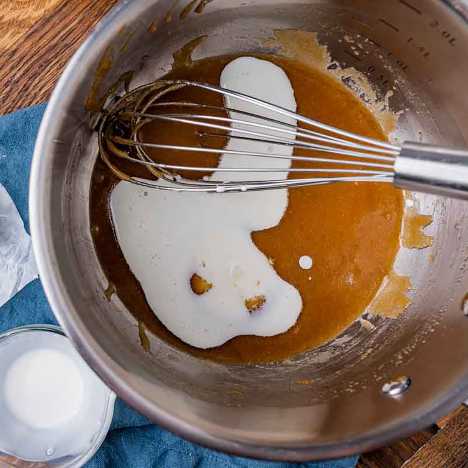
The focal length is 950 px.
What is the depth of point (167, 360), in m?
0.47
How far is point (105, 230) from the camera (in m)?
0.47
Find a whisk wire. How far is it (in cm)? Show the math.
Position in the image: (239, 129)
Edge pixels: (101, 126), (393, 162)
Apparent span = √((393 − 101)² + (162 − 126)²) = 294 px
Actual span ≈ 14.2 cm
Distance from the camera = focal length × actual span / apparent span = 950 × 14.2 / 294 = 45.9 cm
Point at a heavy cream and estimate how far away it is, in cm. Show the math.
Position in the image: (213, 234)
Edge pixels: (190, 342), (253, 59)
Apparent span = √((253 − 190)² + (342 − 59)²) = 290 px
Actual span ≈ 15.0 cm
Distance from the camera = focal length × actual span / apparent span = 950 × 15.0 / 290 = 49.1 cm
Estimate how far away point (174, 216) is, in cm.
48.5
